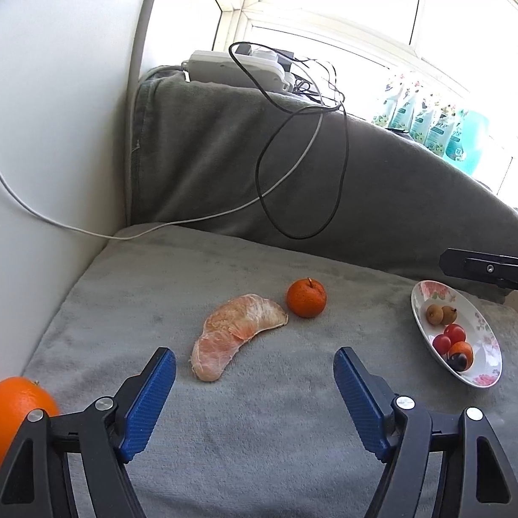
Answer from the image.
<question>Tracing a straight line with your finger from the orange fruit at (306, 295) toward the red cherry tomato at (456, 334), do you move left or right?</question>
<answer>right</answer>
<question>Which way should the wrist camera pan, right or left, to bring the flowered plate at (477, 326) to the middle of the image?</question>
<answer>right</answer>
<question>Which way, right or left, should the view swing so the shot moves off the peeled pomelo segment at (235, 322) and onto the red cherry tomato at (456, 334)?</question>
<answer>right</answer>
